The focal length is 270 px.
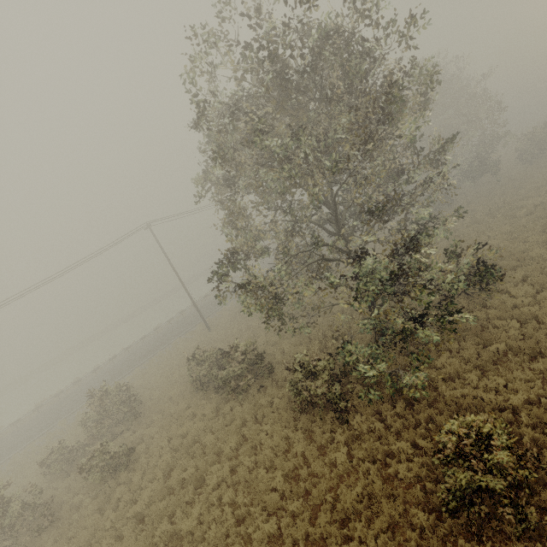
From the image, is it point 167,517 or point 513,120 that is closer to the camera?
point 167,517

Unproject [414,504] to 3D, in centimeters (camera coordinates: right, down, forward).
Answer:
(391, 639, 755)

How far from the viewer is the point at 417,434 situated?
8.99m

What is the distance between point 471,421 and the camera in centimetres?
727

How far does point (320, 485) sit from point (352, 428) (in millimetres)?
2434

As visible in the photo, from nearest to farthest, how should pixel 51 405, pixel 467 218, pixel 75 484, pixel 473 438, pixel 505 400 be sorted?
pixel 473 438, pixel 505 400, pixel 75 484, pixel 467 218, pixel 51 405

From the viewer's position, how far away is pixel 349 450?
994 cm

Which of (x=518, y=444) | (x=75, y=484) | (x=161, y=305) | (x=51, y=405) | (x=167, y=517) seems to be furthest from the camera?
(x=161, y=305)

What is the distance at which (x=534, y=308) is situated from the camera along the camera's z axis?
37.0 feet

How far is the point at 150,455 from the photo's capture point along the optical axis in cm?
1477

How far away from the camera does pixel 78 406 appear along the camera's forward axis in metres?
25.7

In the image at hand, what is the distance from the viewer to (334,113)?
848cm

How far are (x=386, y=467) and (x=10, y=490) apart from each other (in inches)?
928

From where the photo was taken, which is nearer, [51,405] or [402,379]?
[402,379]

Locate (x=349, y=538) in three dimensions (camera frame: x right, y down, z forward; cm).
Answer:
(211, 738, 763)

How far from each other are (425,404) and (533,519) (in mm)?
4329

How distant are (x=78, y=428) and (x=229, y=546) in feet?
60.8

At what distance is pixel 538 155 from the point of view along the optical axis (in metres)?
30.2

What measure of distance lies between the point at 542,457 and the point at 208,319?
29430 mm

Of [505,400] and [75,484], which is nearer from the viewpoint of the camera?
[505,400]
